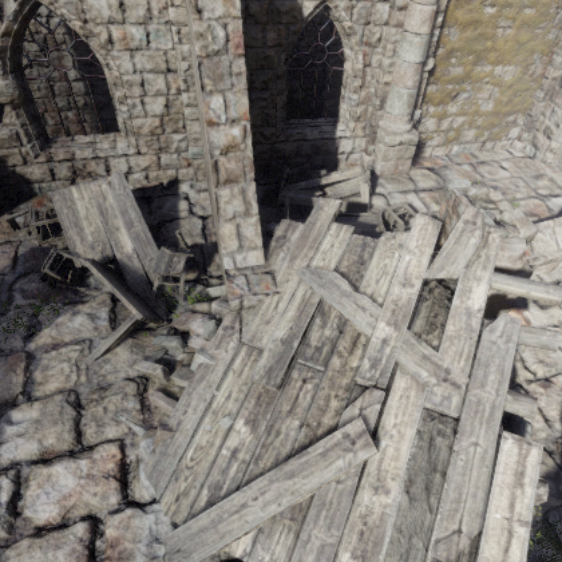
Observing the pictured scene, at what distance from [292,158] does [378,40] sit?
3.57 metres

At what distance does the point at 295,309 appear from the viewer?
7.06 metres

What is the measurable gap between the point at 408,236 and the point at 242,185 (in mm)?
3016

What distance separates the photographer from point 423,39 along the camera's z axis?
892cm

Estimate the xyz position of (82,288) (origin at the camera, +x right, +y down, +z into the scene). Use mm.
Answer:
(-3669, 83, 8643)

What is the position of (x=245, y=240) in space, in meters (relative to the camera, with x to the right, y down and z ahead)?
(-0.58, -0.75, 7.67)

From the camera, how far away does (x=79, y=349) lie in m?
7.86

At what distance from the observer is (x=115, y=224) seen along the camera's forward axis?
356 inches

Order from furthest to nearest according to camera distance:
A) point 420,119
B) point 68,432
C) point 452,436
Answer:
point 420,119, point 68,432, point 452,436

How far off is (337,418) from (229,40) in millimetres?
5739

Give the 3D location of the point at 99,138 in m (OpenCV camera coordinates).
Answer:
(-4.05, -3.29, 10.08)

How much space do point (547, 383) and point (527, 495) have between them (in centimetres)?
325

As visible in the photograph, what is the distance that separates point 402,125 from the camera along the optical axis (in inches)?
413

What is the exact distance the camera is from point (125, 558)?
5912 mm

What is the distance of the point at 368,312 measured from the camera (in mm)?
6631

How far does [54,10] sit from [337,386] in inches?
322

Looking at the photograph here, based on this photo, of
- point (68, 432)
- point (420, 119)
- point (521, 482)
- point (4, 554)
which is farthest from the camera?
point (420, 119)

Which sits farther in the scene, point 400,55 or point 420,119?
point 420,119

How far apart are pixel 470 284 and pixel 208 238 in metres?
5.68

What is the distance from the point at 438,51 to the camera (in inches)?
385

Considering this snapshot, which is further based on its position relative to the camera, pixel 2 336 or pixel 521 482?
pixel 2 336

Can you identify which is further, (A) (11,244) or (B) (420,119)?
(B) (420,119)

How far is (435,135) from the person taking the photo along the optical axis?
11711 millimetres
